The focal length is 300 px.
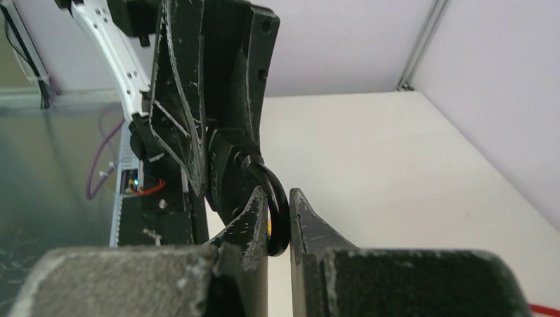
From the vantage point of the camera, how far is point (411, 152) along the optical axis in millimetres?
740

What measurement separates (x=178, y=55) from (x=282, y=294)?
39.7 centimetres

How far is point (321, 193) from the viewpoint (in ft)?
2.01

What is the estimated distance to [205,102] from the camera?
8.07 inches

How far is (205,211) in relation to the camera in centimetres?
55.7

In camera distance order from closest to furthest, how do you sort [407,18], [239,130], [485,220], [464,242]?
[239,130]
[464,242]
[485,220]
[407,18]

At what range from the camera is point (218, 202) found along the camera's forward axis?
0.18 m

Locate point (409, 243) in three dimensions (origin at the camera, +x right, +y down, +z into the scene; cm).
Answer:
(24.1, 15.8, 55.8)

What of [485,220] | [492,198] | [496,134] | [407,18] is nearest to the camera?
[485,220]

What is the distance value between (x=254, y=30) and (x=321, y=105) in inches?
25.67

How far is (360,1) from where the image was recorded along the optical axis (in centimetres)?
78.2

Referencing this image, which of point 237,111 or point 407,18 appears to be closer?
point 237,111

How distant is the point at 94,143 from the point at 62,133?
80mm

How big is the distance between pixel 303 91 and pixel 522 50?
1.787 ft

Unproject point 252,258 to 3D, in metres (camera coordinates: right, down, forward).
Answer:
(-0.006, 0.022, 0.068)

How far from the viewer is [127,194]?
0.55 meters

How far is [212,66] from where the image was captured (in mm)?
200

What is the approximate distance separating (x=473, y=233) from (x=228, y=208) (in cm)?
59.7

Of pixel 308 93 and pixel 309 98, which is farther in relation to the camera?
pixel 308 93

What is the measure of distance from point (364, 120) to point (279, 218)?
734mm

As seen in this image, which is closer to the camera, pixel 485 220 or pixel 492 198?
pixel 485 220

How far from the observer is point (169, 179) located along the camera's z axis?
0.58 m

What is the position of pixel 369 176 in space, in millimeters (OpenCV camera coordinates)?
(196, 39, 665)
